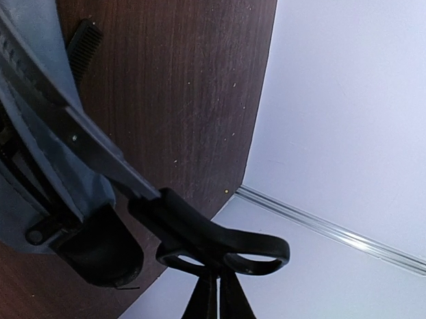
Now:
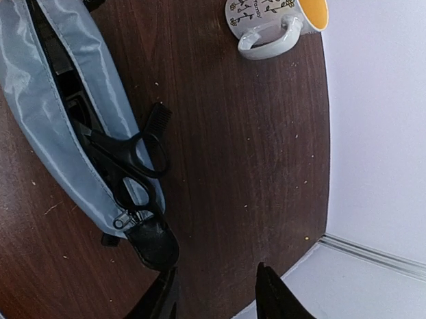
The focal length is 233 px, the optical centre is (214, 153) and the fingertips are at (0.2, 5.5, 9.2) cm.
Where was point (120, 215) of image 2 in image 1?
[39, 223]
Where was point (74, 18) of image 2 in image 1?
out of view
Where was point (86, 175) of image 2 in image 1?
out of view
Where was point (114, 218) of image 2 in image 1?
[27, 226]
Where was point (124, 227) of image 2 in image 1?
[45, 241]
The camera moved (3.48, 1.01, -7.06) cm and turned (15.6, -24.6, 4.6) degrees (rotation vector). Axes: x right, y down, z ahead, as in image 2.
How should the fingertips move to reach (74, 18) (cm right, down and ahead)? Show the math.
Match in image 1: out of view, so can't triangulate
Depth ~ 10.4 cm
Right of the camera ~ -8.3 cm
Down from the camera ~ -8.0 cm
From the fingertips = (right, down, depth) - fingertips = (-8.3, -8.0, 10.4) - (0.2, 5.5, 9.2) = (-8.5, -13.5, 1.2) cm
Between the fingers? no
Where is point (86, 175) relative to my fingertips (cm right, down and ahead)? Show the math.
Match in image 1: out of view, so can't triangulate
Depth ~ 13.7 cm
Right of the camera ~ -8.4 cm
Down from the camera ~ 1.4 cm
From the fingertips = (right, down, depth) - fingertips = (-8.4, 1.4, 13.7) - (0.2, 5.5, 9.2) = (-8.6, -4.1, 4.5) cm
Between the fingers? no
